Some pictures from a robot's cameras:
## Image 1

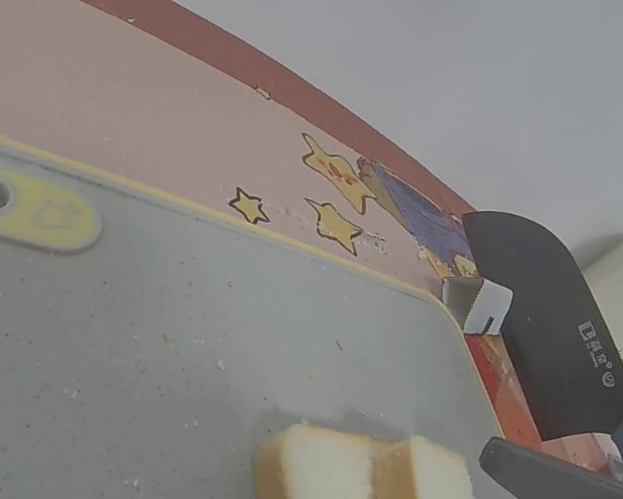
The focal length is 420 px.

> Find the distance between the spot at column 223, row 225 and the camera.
Around 15.5 centimeters.
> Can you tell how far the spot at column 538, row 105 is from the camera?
Approximately 44.6 centimeters.
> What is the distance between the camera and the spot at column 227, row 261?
About 14.2 centimeters.
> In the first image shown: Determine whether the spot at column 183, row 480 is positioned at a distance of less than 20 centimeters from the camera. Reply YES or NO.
YES.
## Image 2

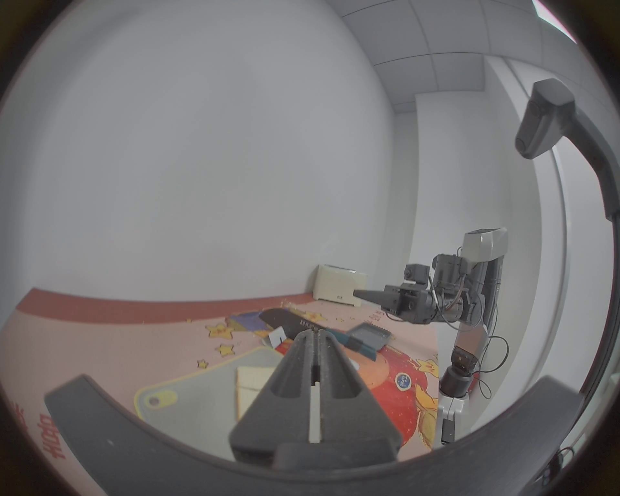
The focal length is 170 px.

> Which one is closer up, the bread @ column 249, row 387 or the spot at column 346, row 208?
The bread @ column 249, row 387 is closest.
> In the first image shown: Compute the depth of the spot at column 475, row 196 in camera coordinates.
Estimated at 52.6 centimeters.
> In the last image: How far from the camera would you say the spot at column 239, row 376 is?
It's roughly 20.4 centimeters from the lens.
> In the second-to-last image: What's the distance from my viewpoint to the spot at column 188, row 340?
The camera is 10.9 centimeters from the spot at column 188, row 340.
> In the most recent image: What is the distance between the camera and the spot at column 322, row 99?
I'd say 67.9 centimeters.
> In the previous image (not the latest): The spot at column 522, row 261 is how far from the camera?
Looks like 26.8 centimeters.
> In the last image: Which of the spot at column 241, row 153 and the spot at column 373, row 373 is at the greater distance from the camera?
I'd go with the spot at column 241, row 153.
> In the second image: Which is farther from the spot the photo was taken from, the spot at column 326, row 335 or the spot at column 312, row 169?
The spot at column 312, row 169 is more distant.
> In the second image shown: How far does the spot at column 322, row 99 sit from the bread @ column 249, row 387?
That's roughly 108.3 centimeters.
